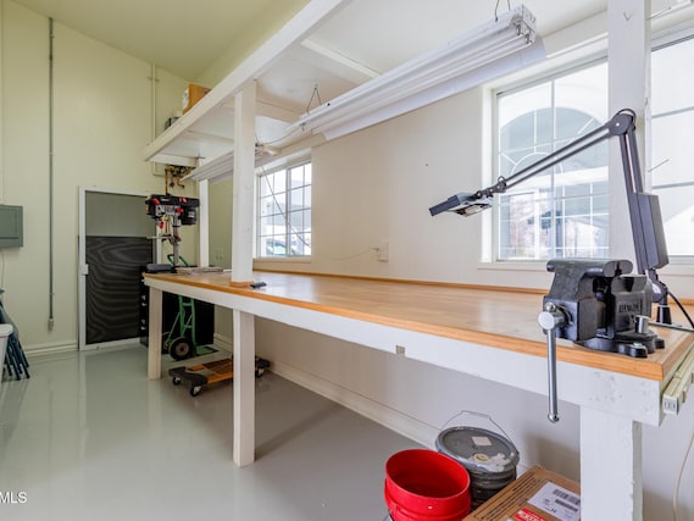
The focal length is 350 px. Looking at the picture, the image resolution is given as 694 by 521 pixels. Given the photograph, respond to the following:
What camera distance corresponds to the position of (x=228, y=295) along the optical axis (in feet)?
6.20

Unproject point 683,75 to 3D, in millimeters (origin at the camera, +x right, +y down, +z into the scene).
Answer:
(1455, -804, 1611)

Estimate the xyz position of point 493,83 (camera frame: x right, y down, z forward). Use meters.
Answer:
(0.83, -1.01, 2.06)

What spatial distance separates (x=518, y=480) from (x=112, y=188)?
493cm

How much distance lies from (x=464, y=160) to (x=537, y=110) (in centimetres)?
45

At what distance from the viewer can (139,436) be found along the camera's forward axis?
86.8 inches

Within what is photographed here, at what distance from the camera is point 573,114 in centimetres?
189

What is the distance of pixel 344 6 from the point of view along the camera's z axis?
4.36 feet

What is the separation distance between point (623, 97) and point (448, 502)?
1.33 metres

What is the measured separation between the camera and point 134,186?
4.47 meters

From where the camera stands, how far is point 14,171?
3651mm

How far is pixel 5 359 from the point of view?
3.05m

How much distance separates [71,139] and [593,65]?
4.98 metres

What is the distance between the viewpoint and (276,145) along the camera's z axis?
2.94 m

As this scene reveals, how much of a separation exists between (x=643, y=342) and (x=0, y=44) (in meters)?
5.53

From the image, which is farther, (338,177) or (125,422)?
(338,177)

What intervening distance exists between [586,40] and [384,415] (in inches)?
94.2

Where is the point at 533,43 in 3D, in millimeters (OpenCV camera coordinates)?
(631, -737, 1237)

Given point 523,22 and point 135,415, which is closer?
point 523,22

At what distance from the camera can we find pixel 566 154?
988mm

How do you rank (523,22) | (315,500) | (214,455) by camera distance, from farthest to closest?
(214,455) → (315,500) → (523,22)

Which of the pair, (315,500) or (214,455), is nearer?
(315,500)

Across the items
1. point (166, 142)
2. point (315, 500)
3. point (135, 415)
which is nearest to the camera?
point (315, 500)
